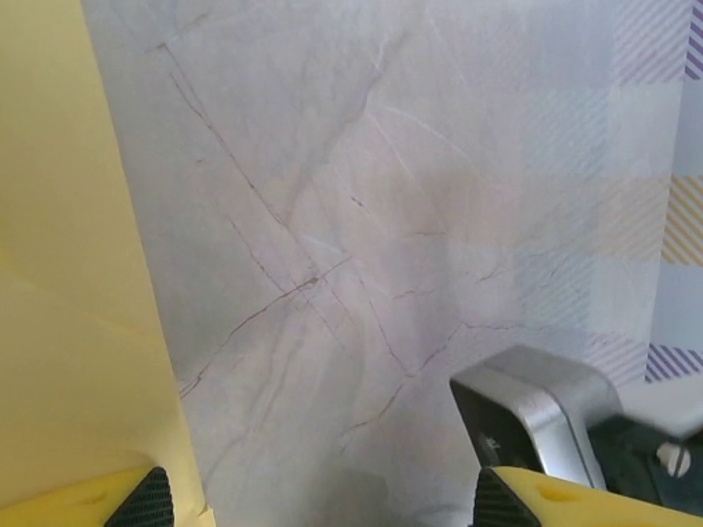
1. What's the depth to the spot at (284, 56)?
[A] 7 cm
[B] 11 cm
B
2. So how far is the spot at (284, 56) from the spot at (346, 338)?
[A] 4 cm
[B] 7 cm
B
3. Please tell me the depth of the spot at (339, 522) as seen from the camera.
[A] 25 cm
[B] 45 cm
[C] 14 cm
C
